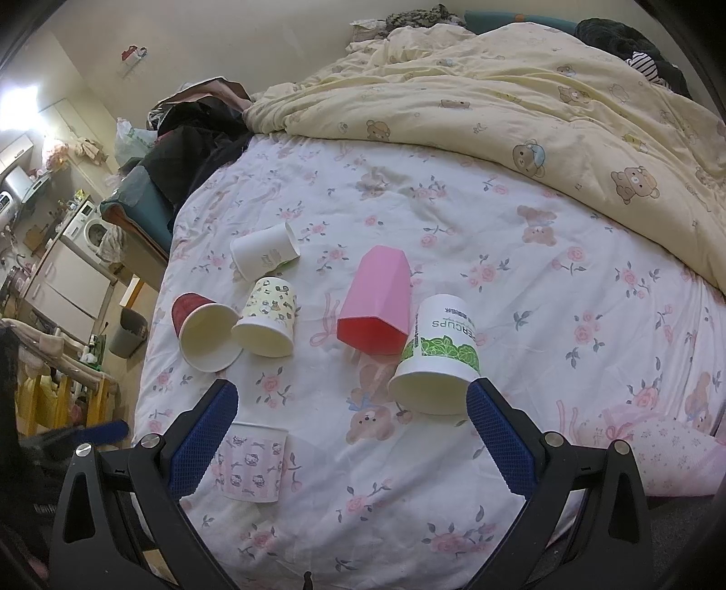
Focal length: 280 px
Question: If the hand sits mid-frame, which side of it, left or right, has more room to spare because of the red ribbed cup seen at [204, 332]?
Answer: Right

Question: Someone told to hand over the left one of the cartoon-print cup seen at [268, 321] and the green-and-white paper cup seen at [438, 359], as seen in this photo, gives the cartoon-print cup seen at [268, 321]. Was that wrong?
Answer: No

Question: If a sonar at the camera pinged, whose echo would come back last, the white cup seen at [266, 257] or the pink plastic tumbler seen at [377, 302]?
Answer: The white cup

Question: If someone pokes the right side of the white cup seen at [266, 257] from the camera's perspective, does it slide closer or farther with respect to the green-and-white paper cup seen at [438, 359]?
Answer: Farther

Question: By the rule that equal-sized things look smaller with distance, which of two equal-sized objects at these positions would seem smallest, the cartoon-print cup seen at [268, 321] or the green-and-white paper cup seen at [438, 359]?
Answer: The cartoon-print cup

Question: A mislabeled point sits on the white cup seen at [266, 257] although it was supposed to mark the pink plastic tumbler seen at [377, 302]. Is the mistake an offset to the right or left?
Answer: Left

